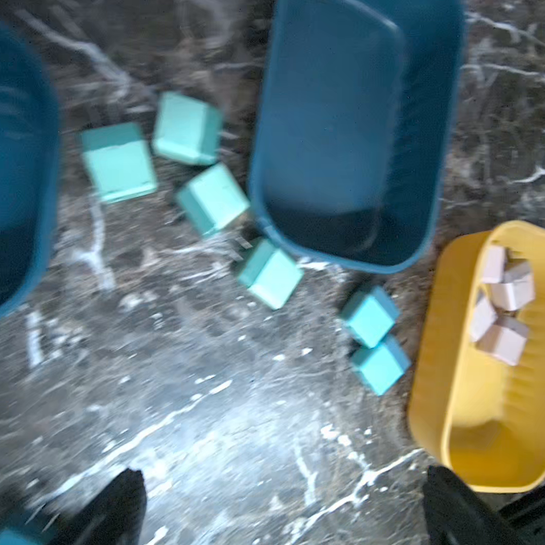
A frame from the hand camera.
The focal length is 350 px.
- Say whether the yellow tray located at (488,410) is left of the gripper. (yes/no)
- No.
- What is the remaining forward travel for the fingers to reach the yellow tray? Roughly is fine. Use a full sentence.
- Only counting the approach direction, the yellow tray is forward of the fingertip plane by 0.25 meters.
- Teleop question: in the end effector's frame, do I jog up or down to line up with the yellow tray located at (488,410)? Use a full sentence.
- To aim directly at the yellow tray located at (488,410), the end effector must shift, in its own frame, down.
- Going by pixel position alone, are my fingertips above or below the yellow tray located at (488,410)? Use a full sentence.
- The fingertips appear below the yellow tray located at (488,410) in the picture.
